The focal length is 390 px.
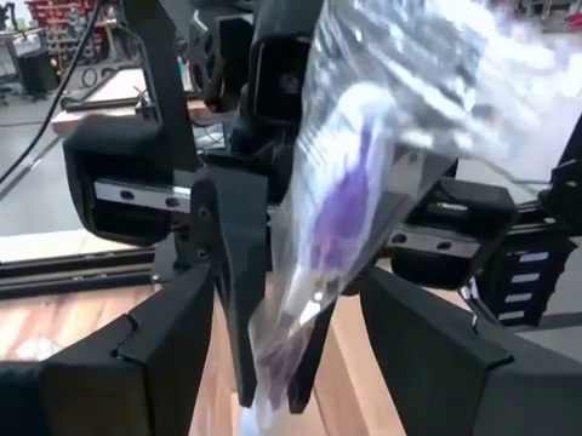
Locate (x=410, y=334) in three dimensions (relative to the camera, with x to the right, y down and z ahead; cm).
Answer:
(2.4, 2.4, 8.2)

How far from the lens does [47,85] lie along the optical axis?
4.793 metres

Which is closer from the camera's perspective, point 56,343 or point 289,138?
point 289,138

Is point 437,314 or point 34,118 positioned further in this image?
point 34,118

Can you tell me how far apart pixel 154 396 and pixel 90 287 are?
59.0 centimetres

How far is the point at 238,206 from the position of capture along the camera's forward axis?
142 millimetres

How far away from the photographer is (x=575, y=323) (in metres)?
1.681

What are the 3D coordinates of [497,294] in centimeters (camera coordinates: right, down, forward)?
(34.5, 12.9, 68.8)

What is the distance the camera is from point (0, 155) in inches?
137.61

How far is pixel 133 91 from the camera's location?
5.514 feet

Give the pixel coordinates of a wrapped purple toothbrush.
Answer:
(331, 230)

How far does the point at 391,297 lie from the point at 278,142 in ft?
0.315

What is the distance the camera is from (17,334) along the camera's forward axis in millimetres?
494

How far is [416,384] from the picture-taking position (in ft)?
0.264

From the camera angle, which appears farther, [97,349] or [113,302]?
[113,302]

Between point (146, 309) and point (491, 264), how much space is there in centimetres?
68.0

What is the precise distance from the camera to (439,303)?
0.085 meters

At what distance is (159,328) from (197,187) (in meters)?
0.089
